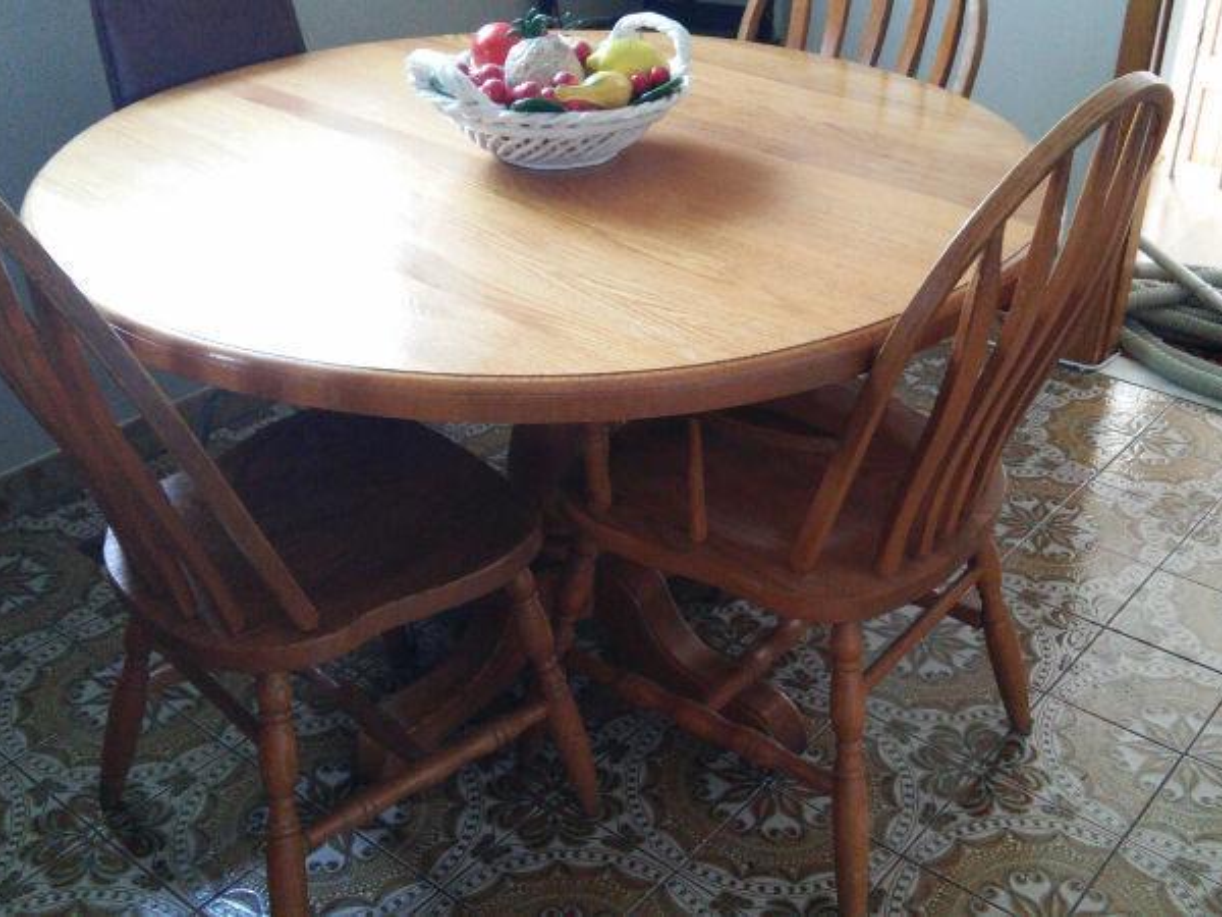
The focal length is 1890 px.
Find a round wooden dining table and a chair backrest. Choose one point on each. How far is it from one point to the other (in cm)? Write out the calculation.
Round wooden dining table: at (520, 265), depth ≈ 184.2 cm
Chair backrest: at (70, 388), depth ≈ 166.7 cm
Gap across the image ≈ 40.5 cm
Depth gap = 184.2 - 166.7 = 17.5 cm
Distance = sqrt(gap across the image^2 + depth gap^2) = sqrt(40.5^2 + 17.5^2) = 44.1 cm
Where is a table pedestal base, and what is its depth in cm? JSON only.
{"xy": [622, 626], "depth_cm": 224.5}
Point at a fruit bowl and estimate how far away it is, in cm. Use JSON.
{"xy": [548, 127], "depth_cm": 197.9}
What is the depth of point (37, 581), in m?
2.559
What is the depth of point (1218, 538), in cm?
267.1
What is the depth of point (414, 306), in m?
1.763
